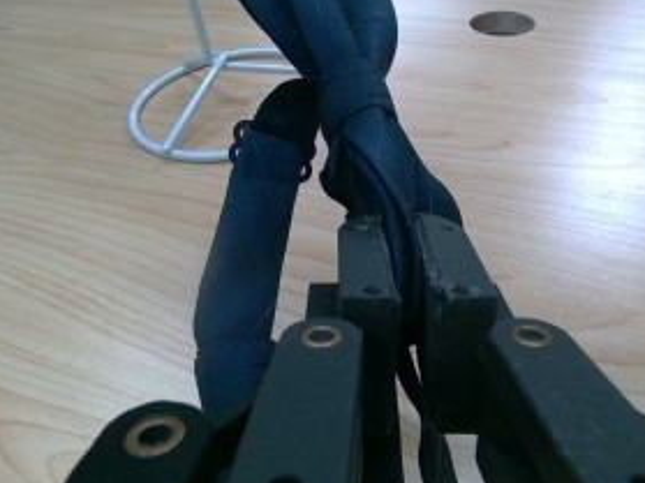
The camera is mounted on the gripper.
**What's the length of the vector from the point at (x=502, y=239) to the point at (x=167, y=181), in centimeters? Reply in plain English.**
Approximately 17.6 cm.

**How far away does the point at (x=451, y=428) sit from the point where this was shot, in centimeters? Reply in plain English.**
Estimated at 8.1 cm.

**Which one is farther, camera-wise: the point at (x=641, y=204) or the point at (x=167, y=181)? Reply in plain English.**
It's the point at (x=167, y=181).

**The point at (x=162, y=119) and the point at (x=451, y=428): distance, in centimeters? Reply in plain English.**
That's roughly 29.4 cm.

